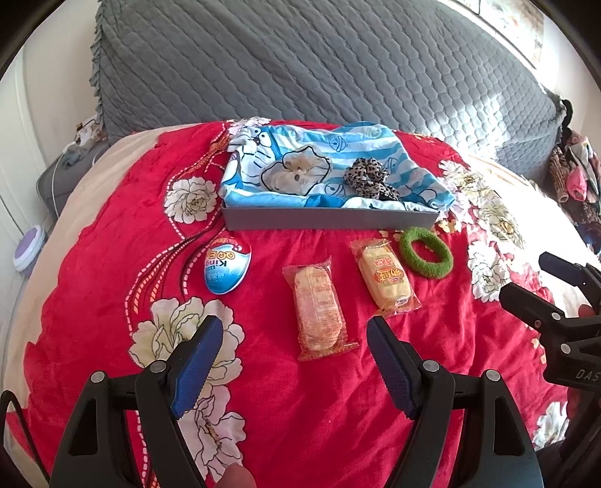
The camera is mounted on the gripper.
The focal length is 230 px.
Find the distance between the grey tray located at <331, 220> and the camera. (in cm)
~28.8 centimeters
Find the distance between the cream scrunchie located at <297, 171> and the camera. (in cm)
~29.5 centimeters
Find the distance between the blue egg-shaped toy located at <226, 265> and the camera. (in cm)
~22.1 centimeters
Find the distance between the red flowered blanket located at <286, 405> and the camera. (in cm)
~16.9 centimeters
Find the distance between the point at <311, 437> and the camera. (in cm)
~14.8 centimeters
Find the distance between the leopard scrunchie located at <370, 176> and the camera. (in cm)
~32.4 centimeters
